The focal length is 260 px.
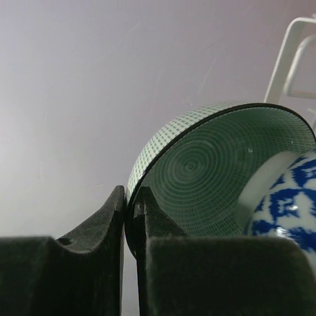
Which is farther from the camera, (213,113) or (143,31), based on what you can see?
(143,31)

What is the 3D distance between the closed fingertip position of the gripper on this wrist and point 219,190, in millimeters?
55

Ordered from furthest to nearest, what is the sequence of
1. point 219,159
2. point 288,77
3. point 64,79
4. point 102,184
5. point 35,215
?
point 35,215 > point 102,184 > point 64,79 > point 288,77 > point 219,159

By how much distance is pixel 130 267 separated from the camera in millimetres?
483

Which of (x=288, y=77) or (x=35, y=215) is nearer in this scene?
(x=288, y=77)

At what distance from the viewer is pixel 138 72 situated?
392 millimetres

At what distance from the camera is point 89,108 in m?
0.418

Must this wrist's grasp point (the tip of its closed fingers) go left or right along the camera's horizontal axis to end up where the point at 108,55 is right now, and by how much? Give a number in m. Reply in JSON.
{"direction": "left", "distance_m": 0.061}

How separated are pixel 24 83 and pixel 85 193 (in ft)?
0.702

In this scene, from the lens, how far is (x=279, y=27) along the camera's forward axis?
35.5 cm

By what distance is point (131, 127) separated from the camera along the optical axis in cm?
41.9

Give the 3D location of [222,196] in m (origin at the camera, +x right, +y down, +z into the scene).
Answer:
(0.040, 0.024, 0.166)

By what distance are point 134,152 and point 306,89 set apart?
0.884 feet

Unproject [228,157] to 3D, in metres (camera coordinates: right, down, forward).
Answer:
(0.040, 0.000, 0.151)

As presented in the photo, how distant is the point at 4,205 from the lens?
0.499 metres

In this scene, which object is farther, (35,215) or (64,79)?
(35,215)

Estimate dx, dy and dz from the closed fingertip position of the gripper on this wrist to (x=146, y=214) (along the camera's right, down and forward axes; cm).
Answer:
(1.0, 0.3, -5.0)

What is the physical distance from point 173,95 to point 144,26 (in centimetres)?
10.6

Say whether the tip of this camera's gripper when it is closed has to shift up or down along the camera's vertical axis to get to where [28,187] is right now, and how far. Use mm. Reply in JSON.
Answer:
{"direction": "down", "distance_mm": 37}

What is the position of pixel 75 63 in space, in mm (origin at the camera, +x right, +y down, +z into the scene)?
(-130, -148, 400)

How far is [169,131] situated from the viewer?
0.385 feet

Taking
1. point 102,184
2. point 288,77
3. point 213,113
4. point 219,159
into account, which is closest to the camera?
point 213,113

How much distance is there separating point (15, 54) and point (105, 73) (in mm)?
156

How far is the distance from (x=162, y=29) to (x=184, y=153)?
0.952 ft

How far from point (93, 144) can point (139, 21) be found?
20.3 centimetres

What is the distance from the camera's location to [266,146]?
14.5cm

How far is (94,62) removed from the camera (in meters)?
0.396
